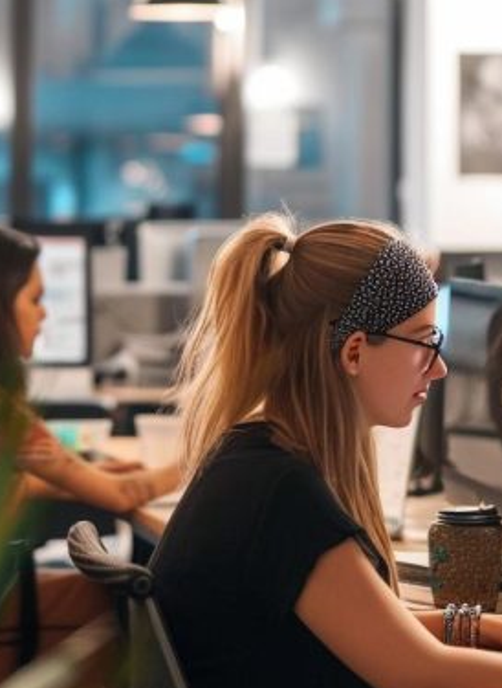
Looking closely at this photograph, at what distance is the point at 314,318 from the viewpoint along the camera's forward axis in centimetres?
248

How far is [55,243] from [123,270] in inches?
67.6

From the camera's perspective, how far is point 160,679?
7.23ft

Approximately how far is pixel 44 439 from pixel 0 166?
5.88 metres

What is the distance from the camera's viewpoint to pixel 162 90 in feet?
32.9

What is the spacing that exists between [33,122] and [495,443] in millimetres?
6815

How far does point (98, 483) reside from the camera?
4.03 meters

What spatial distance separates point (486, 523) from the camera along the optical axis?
2.72 meters

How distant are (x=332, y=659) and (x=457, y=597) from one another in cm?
50

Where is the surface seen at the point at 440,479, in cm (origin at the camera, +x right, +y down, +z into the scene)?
(39, 28, 425)

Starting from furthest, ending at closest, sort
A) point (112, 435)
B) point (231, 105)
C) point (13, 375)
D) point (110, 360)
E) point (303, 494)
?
point (231, 105) > point (110, 360) > point (112, 435) > point (303, 494) > point (13, 375)

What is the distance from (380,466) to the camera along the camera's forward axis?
3.65 meters

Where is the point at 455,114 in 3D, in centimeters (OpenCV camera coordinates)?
(92, -103, 932)

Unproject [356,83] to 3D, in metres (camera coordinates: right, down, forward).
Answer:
(0.51, -1.27, 10.10)

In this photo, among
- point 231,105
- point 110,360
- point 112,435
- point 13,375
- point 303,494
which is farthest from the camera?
point 231,105

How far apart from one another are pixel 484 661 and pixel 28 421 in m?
1.28

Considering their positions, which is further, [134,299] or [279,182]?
[279,182]

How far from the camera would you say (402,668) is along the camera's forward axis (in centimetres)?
221

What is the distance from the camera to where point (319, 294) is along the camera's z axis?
2487 millimetres

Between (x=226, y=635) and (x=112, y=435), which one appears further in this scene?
(x=112, y=435)

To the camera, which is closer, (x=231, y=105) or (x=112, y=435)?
(x=112, y=435)

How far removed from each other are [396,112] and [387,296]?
7.58 meters

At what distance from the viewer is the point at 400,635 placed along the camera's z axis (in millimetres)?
2211
